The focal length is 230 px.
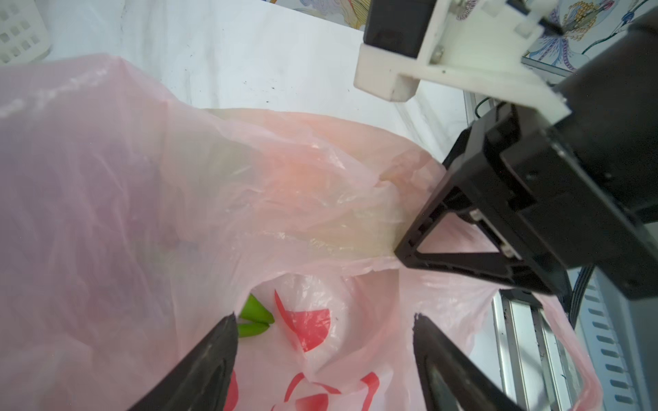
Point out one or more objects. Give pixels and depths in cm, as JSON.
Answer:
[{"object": "fruit", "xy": [254, 315], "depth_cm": 16.6}]

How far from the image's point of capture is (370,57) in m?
0.107

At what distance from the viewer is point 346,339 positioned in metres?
0.169

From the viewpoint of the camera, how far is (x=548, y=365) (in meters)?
0.200

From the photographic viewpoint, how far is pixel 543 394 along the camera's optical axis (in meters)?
0.189

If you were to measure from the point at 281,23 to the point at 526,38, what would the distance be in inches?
13.52

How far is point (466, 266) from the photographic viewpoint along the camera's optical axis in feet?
0.406

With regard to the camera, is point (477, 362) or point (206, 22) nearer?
point (477, 362)

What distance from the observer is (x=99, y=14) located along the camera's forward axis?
0.919 ft

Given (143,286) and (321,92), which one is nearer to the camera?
(143,286)

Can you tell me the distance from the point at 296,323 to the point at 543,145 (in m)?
0.166

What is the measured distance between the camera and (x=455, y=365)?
68 mm

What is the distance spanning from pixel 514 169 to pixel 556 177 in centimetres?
1.1

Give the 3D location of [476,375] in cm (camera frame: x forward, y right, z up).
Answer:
(6.5, 4.2, -4.6)

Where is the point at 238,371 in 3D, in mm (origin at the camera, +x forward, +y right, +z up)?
(151, -58, -105)

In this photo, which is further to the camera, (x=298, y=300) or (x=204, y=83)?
(x=204, y=83)

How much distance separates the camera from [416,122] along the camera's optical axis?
0.978 ft
